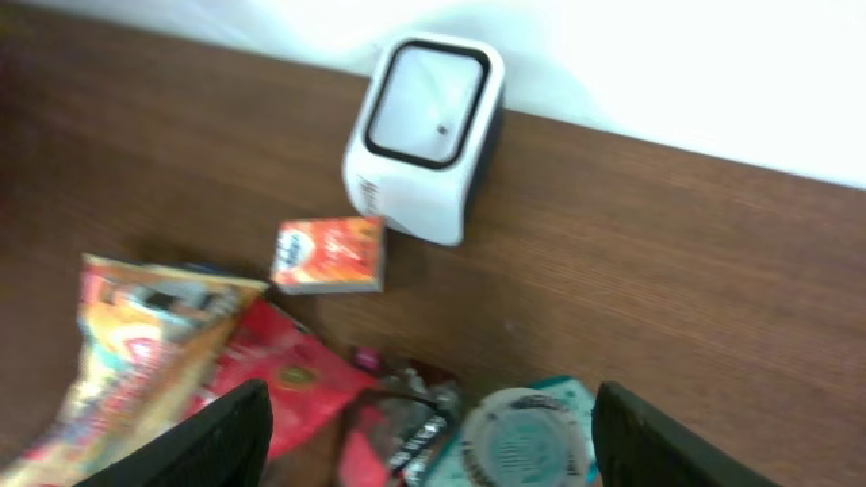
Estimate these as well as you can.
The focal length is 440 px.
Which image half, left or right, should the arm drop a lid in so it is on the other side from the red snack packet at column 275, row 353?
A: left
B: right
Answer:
B
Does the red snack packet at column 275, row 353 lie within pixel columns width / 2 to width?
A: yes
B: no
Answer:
B
